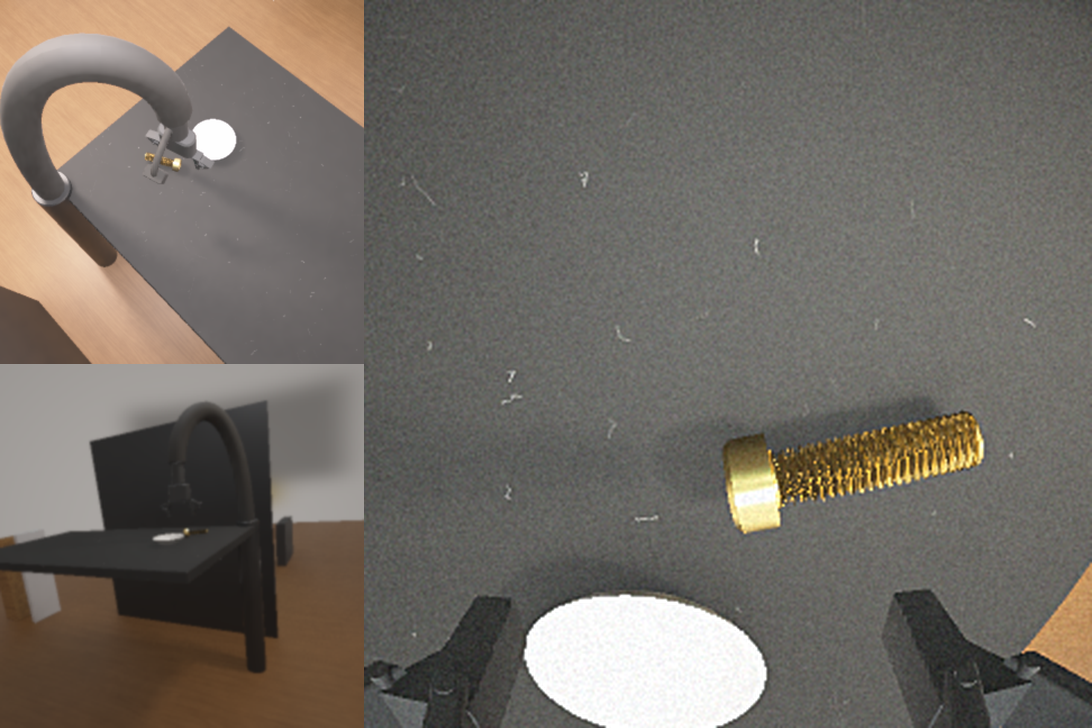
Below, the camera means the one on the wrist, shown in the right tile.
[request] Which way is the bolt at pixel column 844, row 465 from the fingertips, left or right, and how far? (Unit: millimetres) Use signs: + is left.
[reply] -44
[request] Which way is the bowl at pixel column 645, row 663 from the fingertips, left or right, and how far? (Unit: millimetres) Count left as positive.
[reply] +27
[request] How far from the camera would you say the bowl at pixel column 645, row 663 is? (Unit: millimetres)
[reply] 221
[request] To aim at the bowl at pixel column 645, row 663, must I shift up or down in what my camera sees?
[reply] down
